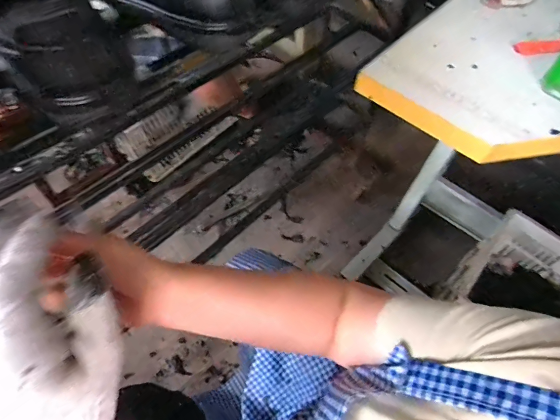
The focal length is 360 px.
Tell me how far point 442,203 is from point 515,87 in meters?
0.626

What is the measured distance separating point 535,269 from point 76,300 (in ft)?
3.742

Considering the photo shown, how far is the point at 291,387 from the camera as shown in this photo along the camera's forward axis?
0.584m

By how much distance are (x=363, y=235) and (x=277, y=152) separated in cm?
44.3

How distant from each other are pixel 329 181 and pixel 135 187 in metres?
0.717

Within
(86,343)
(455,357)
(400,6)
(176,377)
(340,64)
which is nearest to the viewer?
(86,343)

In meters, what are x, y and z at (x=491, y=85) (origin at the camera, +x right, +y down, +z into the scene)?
(0.340, -0.200, 0.560)

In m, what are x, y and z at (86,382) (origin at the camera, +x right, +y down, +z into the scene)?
(-0.114, 0.102, 0.215)

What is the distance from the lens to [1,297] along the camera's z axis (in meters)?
0.190

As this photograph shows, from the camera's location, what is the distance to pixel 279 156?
4.342 ft

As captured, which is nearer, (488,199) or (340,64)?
(488,199)

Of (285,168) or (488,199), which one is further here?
(285,168)

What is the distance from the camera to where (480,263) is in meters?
1.071

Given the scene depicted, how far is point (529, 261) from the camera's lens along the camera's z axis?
982mm

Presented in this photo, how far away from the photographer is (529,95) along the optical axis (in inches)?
21.12

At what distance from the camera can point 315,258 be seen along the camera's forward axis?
1.266 m

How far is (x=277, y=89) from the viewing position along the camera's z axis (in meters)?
1.261

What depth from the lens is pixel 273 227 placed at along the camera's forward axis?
1277 millimetres

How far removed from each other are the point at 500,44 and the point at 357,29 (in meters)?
0.517

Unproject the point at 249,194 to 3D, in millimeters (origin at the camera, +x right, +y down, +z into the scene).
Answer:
(-111, -56, 1310)

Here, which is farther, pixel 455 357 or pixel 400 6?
pixel 400 6

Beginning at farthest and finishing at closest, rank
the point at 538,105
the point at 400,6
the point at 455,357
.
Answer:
the point at 400,6 → the point at 538,105 → the point at 455,357

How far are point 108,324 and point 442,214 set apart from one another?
1.126 metres
